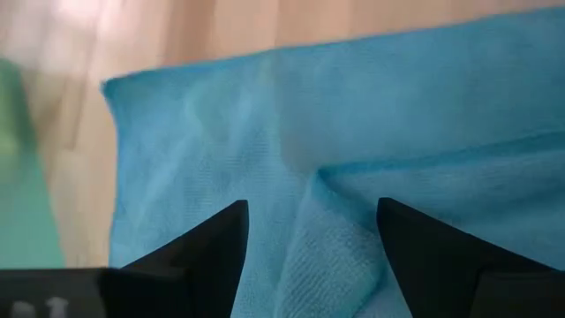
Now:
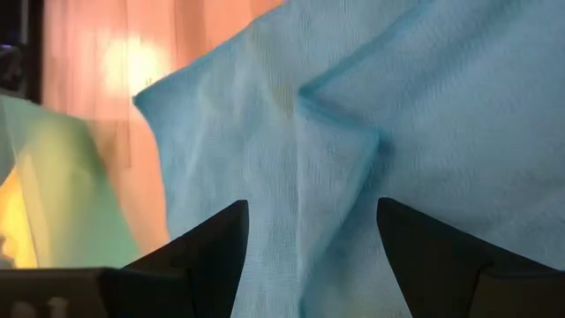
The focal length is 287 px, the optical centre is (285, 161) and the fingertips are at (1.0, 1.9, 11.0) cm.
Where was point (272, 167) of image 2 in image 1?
[259, 221]
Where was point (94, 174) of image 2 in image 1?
[21, 142]
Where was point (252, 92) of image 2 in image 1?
[254, 130]
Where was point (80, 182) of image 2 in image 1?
[3, 152]
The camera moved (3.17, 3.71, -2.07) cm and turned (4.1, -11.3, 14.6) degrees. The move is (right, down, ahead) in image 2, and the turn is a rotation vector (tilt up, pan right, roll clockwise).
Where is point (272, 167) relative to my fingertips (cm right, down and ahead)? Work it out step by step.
Match in image 1: (259, 221)
Lens distortion: small
Without the rotation = (259, 221) rotated by (-4.1, 11.3, -14.6) degrees = (334, 241)
Parallax in y = 241 - 167 = 74 px
Pixels from centre = 241 - 161 = 80 px
Depth = (focal length · move down - pixels from centre · move ahead) / parallax = (287 · 3.71 - 80 · (-2.07)) / 74 = (1064.77 - (-165.6)) / 74 = 1230.37 / 74 = 16.6 cm
Right of the camera = (x - centre x) · depth / focal length = (272 - 285) · 16.6 / 287 = -0.8 cm
Down from the camera = (y - centre y) · depth / focal length = (167 - 161) · 16.6 / 287 = 0.3 cm
From the fingertips = (right, down, depth) - fingertips = (-0.8, 0.3, 16.6) - (1.0, 1.9, 11.0) = (-1.8, -1.6, 5.6) cm
Between the fingers? no
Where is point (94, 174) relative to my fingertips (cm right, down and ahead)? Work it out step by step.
Match in image 1: (21, 142)
Lens distortion: small
Without the rotation = (21, 142) rotated by (-4.1, 11.3, -14.6) degrees = (114, 215)
Parallax in y = 215 - 174 = 41 px
Pixels from centre = 215 - 161 = 54 px
Depth = (focal length · move down - pixels from centre · move ahead) / parallax = (287 · 3.71 - 54 · (-2.07)) / 41 = (1064.77 - (-111.78)) / 41 = 1176.55 / 41 = 28.7 cm
Right of the camera = (x - centre x) · depth / focal length = (94 - 285) · 28.7 / 287 = -19.1 cm
Down from the camera = (y - centre y) · depth / focal length = (174 - 161) · 28.7 / 287 = 1.3 cm
From the fingertips = (right, down, depth) - fingertips = (-19.1, 1.3, 28.7) - (1.0, 1.9, 11.0) = (-20.1, -0.6, 17.7) cm
Between the fingers? no
